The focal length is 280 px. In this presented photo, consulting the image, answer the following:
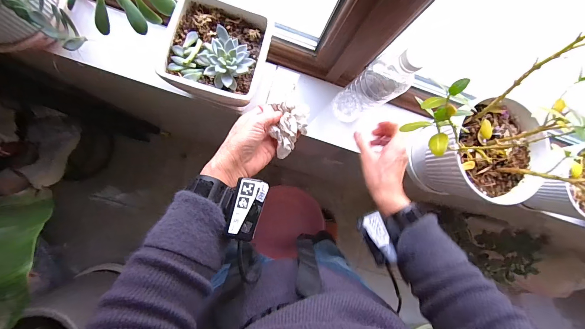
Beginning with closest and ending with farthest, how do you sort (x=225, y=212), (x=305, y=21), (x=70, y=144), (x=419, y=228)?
(x=225, y=212), (x=419, y=228), (x=305, y=21), (x=70, y=144)

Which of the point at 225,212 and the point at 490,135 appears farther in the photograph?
the point at 490,135

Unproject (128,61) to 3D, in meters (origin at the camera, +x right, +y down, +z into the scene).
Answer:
(-0.343, -0.217, 0.588)

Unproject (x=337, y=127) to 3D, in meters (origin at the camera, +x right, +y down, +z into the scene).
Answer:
(0.091, -0.075, 0.578)

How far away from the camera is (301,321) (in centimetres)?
29.2

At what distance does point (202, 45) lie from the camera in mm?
438

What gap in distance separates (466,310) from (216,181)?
12.59 inches

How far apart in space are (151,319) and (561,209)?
0.69m

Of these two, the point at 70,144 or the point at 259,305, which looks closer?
the point at 259,305

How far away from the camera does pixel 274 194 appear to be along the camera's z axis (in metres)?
1.22

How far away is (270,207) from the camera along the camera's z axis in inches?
47.96

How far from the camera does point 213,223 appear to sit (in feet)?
1.02

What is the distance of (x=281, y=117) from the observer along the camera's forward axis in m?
0.41

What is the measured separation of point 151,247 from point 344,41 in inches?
15.34

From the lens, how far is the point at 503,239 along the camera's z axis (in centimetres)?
108.7

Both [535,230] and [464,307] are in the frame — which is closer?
[464,307]

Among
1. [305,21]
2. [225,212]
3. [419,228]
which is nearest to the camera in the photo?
[225,212]

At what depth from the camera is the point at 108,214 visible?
4.062ft

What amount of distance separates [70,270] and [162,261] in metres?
1.18

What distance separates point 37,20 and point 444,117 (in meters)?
0.49

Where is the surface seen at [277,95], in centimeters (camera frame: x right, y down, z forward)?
(-3.1, -13.9, 56.8)

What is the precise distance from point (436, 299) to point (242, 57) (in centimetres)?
41.2

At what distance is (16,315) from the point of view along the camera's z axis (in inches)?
16.44
